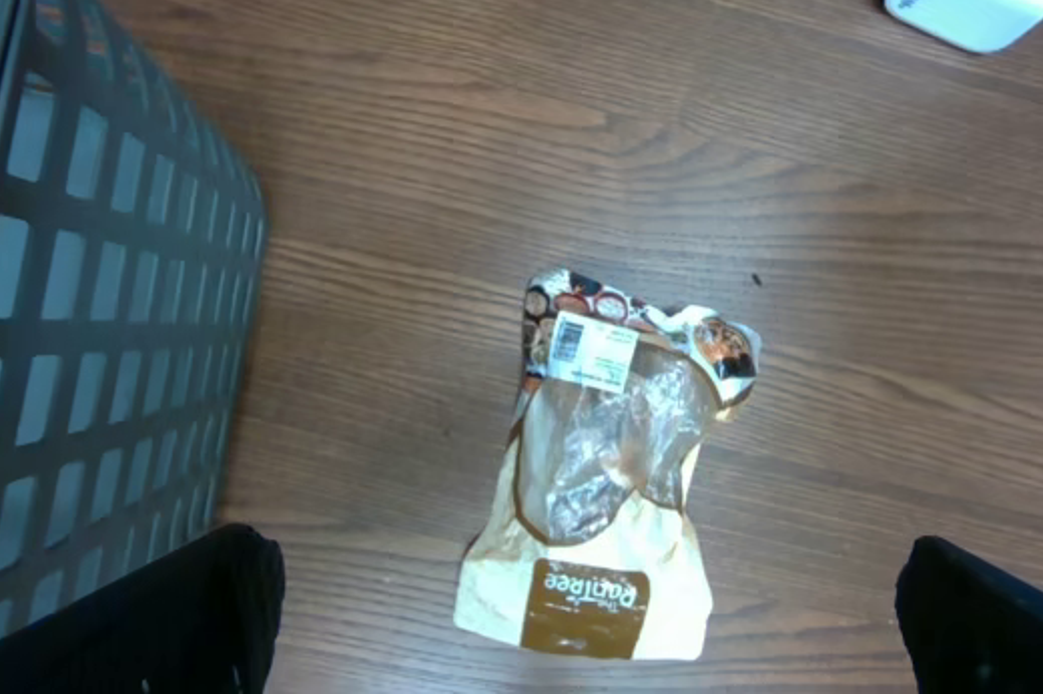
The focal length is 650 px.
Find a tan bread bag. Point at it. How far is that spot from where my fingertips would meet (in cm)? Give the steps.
Where the fingertips would meet: pixel (579, 566), depth ≈ 9.5 cm
Tan bread bag: pixel (584, 576), depth ≈ 37.4 cm
Ahead = object depth − fingertip depth = 37.4 − 9.5 = 27.9 cm
Right of the fingertips ≈ 0.0 cm
Down from the fingertips ≈ 10.5 cm
Straight-line distance = √(ahead² + right² + down²) = √(27.9² + 0.0² + 10.5²) = 29.8 cm
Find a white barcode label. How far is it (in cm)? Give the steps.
Location: (592, 345)
Edges: (552, 343), (630, 362)
Span in pixels = √((630 − 552)² + (362 − 343)²) = 80 px
True span ≈ 4.7 cm
Depth = focal length × true span ÷ span in pixels = 650 × 4.7 ÷ 80 = 38.2 cm
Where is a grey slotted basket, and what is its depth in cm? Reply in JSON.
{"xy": [107, 225], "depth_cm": 21.0}
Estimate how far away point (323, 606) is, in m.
0.39
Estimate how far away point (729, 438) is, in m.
0.42
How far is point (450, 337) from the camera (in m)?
0.40
